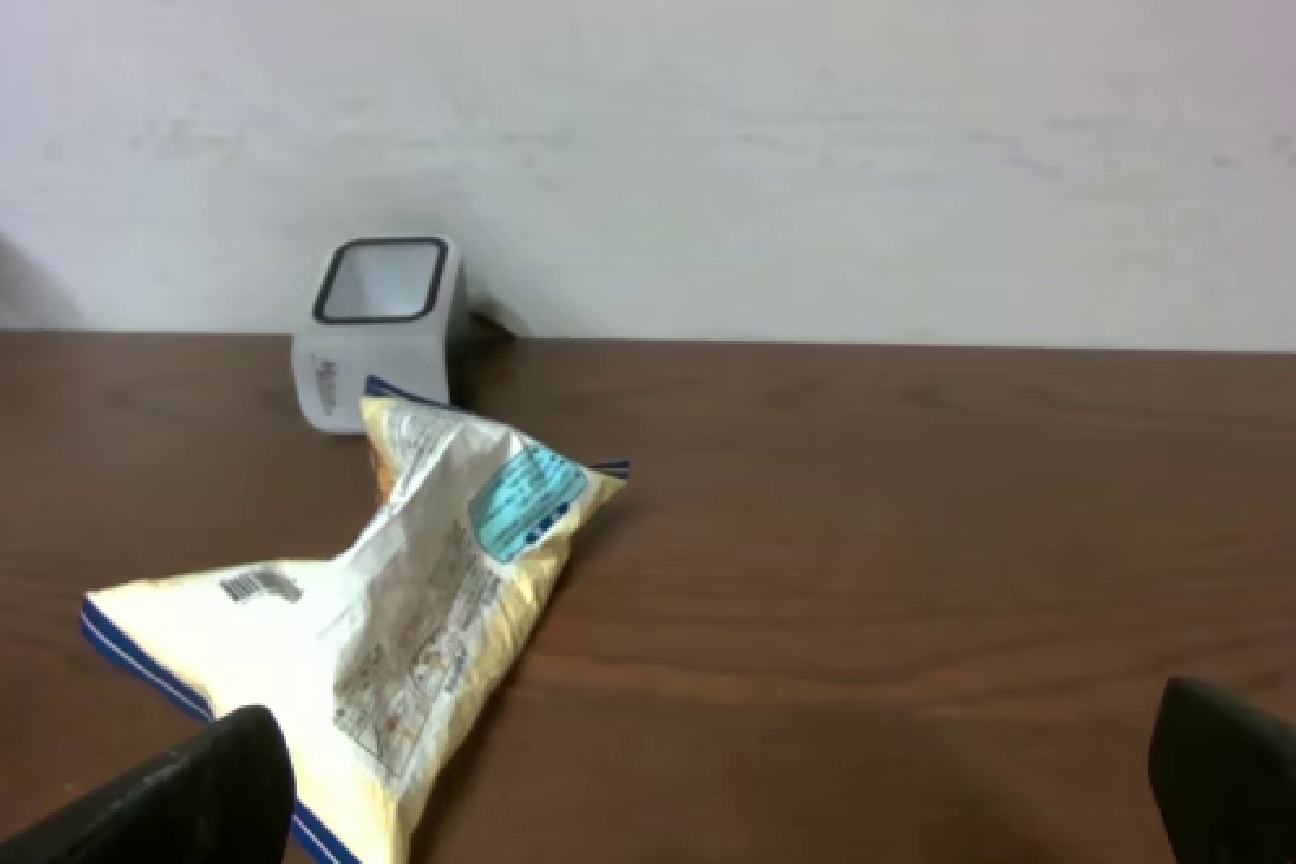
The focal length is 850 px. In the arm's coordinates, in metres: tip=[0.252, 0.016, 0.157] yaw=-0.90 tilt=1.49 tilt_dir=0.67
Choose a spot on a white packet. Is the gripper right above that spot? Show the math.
White packet: pixel (365, 638)
Where the gripper would land: below the image
Offset right in the image ~ -0.120 m
Offset up in the image ~ 0.159 m
Image right, in the arm's axes = (cos(yaw), sin(yaw)) = (cos(-0.90), sin(-0.90)) = (0.622, -0.783)
Image up, in the arm's axes = (-sin(yaw), cos(yaw)) = (0.783, 0.622)
Move = offset right * image right + offset up * image up = -0.120 * (0.622, -0.783) + 0.159 * (0.783, 0.622) = (0.050, 0.193) m
Target = tip + move = (0.252, 0.016) + (0.050, 0.193) = (0.302, 0.209) m
Distance to move = sqrt(0.050**2 + 0.193**2) = 0.199 m
Lined up (within 0.02 m)? 0.199 >= 0.02, so no
